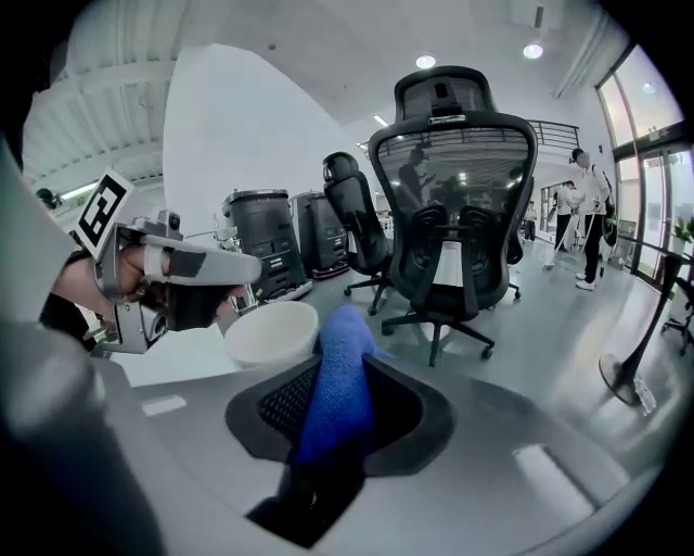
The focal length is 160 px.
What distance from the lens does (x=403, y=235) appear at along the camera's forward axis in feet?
2.025

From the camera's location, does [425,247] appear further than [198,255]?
Yes

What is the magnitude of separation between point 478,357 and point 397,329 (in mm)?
511

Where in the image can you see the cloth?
[329, 418]

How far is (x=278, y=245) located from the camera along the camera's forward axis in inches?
53.34

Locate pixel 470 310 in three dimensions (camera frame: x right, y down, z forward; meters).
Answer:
(0.439, 0.124, 0.497)

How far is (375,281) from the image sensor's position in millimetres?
1489

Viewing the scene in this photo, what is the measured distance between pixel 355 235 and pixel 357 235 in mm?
15

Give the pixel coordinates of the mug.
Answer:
(271, 332)

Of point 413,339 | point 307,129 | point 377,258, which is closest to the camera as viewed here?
point 413,339

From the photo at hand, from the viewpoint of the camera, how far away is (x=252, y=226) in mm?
1167

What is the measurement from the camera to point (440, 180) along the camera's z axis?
42.4cm

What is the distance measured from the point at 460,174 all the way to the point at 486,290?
413 millimetres

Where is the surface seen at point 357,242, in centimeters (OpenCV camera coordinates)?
(7.2, -22.6, 112.0)

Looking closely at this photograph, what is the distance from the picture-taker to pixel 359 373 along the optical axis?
92mm

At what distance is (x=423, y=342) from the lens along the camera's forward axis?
2.881 ft

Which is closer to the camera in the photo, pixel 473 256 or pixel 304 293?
pixel 473 256

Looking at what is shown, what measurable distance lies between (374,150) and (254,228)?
1105 millimetres

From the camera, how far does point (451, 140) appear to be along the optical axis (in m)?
0.323
